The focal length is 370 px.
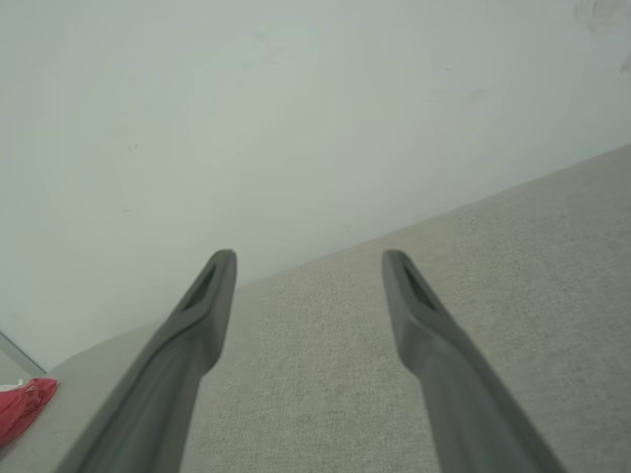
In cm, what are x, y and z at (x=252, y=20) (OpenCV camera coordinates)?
(-9.3, -31.6, 53.4)

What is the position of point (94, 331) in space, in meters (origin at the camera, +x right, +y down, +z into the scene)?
(-0.557, 0.238, 0.902)

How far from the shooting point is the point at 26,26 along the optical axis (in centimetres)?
57.7

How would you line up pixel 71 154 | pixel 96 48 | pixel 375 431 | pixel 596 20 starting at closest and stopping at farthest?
pixel 375 431 → pixel 596 20 → pixel 96 48 → pixel 71 154

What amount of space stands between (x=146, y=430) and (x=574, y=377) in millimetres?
237

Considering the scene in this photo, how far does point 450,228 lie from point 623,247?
15.5cm

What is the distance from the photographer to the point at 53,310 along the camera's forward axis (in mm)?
883

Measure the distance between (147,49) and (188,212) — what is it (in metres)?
0.28

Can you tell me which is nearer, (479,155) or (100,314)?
(479,155)

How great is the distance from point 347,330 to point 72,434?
351mm

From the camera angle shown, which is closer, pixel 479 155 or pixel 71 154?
pixel 479 155

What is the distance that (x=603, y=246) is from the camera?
11.02 inches

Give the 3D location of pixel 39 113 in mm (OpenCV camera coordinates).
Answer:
(-500, -223, 644)

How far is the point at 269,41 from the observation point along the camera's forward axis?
1.790ft

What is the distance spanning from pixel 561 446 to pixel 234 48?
0.59m

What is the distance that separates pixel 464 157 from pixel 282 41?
33.1cm

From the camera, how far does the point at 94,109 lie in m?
0.63

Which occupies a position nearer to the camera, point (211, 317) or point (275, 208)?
point (211, 317)

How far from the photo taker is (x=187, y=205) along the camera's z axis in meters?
0.69

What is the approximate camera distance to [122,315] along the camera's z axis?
33.86 inches

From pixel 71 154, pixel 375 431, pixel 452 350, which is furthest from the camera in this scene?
pixel 71 154

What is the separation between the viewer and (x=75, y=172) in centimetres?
69.0

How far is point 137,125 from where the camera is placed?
632 millimetres
